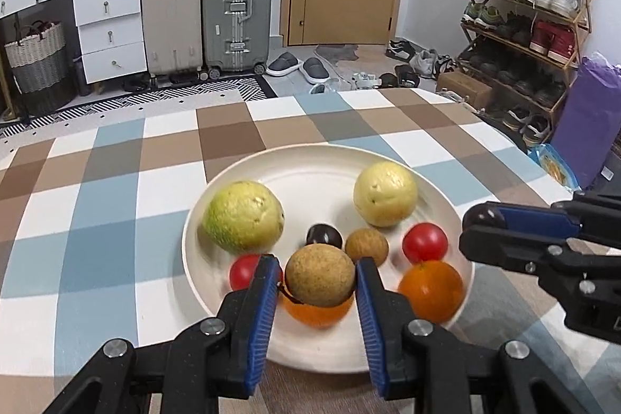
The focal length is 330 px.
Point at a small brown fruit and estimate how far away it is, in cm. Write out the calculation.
Pixel: (367, 246)
Endpoints: (346, 241), (389, 250)
Size in pixels = sqrt((389 - 346)**2 + (250 - 241)**2) = 44 px
Physical size ~ 2.9 cm
Distance = focal length * physical size / size in pixels = 330 * 2.9 / 44 = 21.8 cm
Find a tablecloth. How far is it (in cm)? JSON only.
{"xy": [88, 219], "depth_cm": 22.7}
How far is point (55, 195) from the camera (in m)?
0.243
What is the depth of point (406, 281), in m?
0.178
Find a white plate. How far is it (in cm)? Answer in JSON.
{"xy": [321, 182], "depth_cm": 28.1}
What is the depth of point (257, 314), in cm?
8.7
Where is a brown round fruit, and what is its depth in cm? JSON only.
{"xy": [321, 286], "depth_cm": 10.9}
